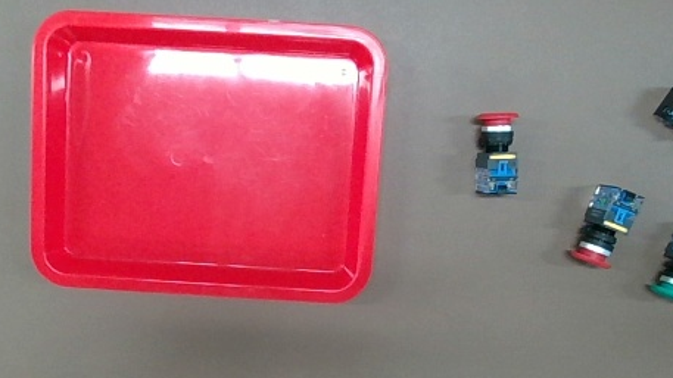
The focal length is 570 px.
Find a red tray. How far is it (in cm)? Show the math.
Location: (208, 147)
Opposite edges: (33, 146), (379, 166)
Apparent size = √((379 − 33)² + (166 − 146)²) = 347 px
Real size ≈ 33.1 cm
Distance from the camera = focal length × real size / apparent size = 570 × 33.1 / 347 = 54.4 cm
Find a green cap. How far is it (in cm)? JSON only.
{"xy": [670, 291], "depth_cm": 56.0}
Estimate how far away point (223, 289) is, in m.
0.556
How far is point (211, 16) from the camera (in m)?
0.553
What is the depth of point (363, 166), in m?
0.548
